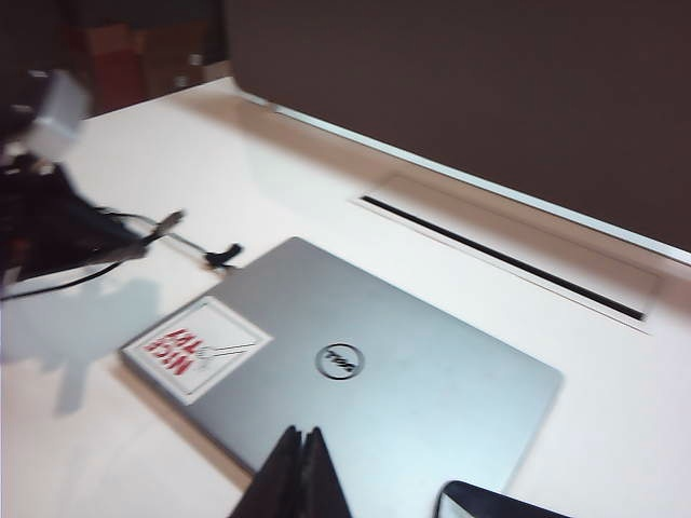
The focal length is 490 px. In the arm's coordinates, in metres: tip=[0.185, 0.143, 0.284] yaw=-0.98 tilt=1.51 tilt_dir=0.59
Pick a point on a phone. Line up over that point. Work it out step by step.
Phone: pixel (497, 501)
Where the gripper would land: below the image
Error right in the image ≈ 0.120 m
Error up in the image ≈ 0.123 m
Image right, in the arm's axes = (cos(yaw), sin(yaw)) = (cos(-0.98), sin(-0.98)) = (0.557, -0.830)
Image up, in the arm's axes = (-sin(yaw), cos(yaw)) = (0.830, 0.557)
Move = error right * image right + error up * image up = 0.120 * (0.557, -0.830) + 0.123 * (0.830, 0.557) = (0.169, -0.031) m
Target = tip + move = (0.185, 0.143) + (0.169, -0.031) = (0.354, 0.112) m
Distance to move = sqrt(0.169^2 + (-0.031)^2) = 0.172 m
Lined up before moving (within 0.02 m)? 0.172 >= 0.02, so no
